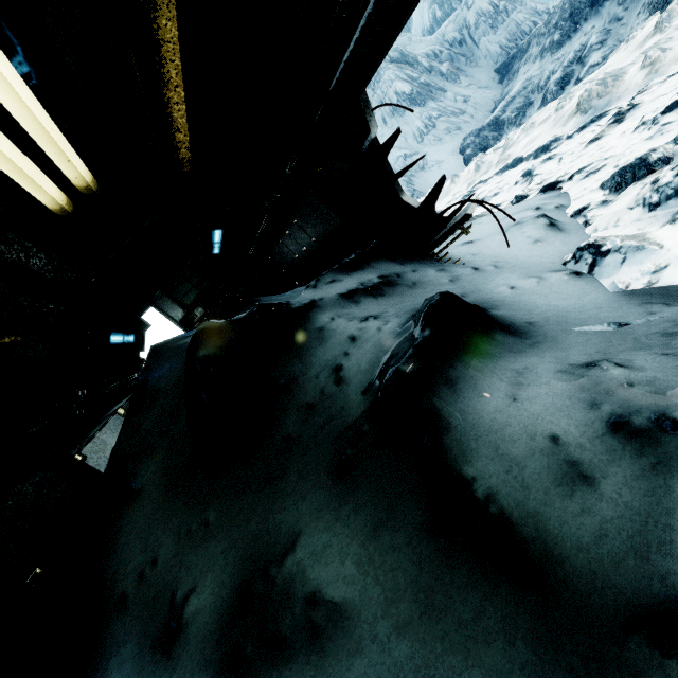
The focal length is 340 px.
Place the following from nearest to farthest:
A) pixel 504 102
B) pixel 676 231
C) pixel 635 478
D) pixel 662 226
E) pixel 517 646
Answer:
pixel 517 646 < pixel 635 478 < pixel 676 231 < pixel 662 226 < pixel 504 102

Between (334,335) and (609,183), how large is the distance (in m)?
4.30

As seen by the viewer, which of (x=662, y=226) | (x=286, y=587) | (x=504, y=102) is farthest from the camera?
(x=504, y=102)

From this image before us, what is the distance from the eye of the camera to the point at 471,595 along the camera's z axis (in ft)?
4.02

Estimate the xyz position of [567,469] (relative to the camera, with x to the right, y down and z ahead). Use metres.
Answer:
(0.87, 0.50, 1.29)

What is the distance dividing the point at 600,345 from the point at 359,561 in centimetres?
180

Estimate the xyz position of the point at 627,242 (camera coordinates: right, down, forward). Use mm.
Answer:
(2525, -848, 2965)

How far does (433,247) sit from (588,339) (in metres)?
1.93

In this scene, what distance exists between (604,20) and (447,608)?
22846 millimetres

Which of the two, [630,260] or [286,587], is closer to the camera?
[286,587]

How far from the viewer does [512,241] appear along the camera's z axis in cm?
406

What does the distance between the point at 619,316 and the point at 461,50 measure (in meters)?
31.3

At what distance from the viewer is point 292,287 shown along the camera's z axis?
7285 millimetres

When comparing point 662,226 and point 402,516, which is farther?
point 662,226

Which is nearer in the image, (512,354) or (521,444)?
(521,444)

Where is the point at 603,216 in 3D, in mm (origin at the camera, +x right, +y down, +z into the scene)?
(2997, -1387, 3844)

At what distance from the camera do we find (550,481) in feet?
4.25

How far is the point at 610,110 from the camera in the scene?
8359 millimetres

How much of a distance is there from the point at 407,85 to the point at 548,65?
27.8ft

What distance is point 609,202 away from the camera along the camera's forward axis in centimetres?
407

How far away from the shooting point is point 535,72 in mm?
17547

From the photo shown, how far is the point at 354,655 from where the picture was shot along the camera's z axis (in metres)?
1.25

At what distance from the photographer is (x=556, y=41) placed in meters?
16.7
